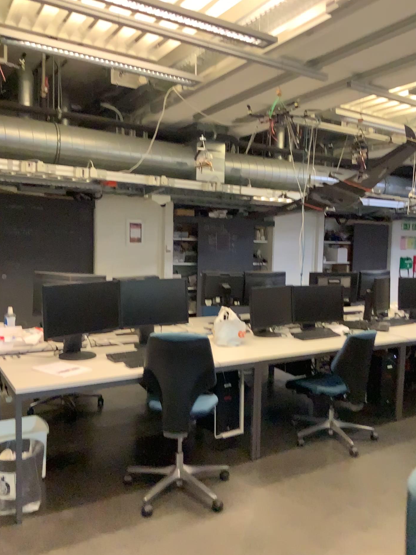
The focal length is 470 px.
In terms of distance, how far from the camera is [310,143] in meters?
4.11

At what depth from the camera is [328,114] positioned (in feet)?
13.7

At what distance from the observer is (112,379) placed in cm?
275

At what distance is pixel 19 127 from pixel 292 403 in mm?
3655

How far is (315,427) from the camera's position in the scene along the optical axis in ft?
12.5

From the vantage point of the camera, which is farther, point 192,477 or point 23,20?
point 23,20

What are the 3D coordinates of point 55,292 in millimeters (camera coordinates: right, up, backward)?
(-977, -95, -3027)

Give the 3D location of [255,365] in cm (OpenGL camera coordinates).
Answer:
(34, -63, -339)

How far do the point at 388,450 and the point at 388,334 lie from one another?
111 cm

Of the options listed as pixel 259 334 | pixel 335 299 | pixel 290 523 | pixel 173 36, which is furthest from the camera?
pixel 335 299

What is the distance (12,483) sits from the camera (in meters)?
2.62

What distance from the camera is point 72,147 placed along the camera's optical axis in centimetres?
463

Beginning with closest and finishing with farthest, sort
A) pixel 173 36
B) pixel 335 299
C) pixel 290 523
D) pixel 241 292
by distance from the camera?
1. pixel 290 523
2. pixel 173 36
3. pixel 335 299
4. pixel 241 292

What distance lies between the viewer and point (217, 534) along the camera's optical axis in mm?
2460

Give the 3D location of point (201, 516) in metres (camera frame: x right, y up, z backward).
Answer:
(-0.03, -1.32, -2.61)

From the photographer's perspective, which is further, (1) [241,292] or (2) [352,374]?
(1) [241,292]

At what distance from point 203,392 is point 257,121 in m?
3.14

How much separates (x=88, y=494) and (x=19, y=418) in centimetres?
69

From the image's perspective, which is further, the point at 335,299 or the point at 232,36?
the point at 335,299

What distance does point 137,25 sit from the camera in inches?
114

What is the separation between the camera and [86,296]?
319cm

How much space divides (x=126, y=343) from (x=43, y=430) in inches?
32.7

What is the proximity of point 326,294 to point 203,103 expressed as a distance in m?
2.11
